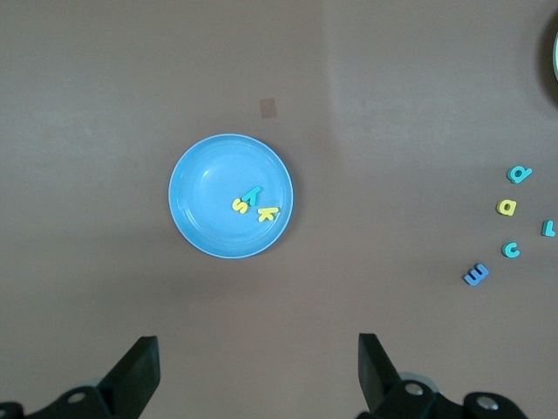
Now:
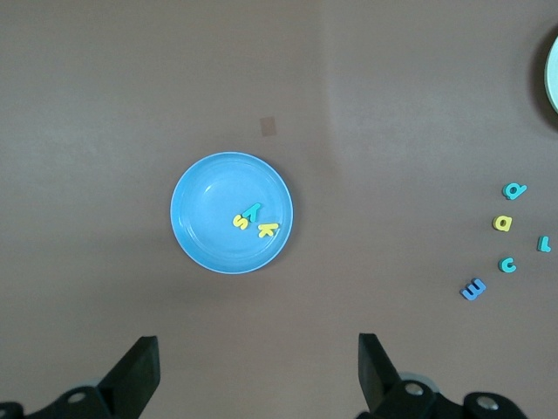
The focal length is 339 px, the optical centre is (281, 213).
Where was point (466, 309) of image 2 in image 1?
[468, 295]
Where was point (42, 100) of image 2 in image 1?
[36, 81]
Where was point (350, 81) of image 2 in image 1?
[352, 61]
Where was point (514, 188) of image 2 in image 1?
[519, 172]
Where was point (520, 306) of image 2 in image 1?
[523, 292]
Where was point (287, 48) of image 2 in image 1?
[287, 27]
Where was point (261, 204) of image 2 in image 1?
[260, 188]
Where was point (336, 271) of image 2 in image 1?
[337, 255]
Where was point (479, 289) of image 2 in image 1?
[482, 274]
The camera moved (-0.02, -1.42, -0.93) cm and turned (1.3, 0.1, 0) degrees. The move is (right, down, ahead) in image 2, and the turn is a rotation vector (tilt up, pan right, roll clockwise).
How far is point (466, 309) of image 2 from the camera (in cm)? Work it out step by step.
Match in image 1: (468, 295)
Lens distortion: small
Without the rotation = (468, 295) rotated by (-1.3, -0.1, 0) degrees = (468, 303)
Shift in y = 303 - 309 = -6 px, too small to triangulate
Depth ~ 57.4 cm
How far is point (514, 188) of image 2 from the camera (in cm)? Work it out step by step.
Match in image 1: (519, 172)
Lens distortion: small
Without the rotation = (519, 172) rotated by (-1.3, -0.1, 0) degrees = (518, 180)
Shift in y = 180 - 188 = -8 px, too small to triangulate
Depth ~ 54.6 cm
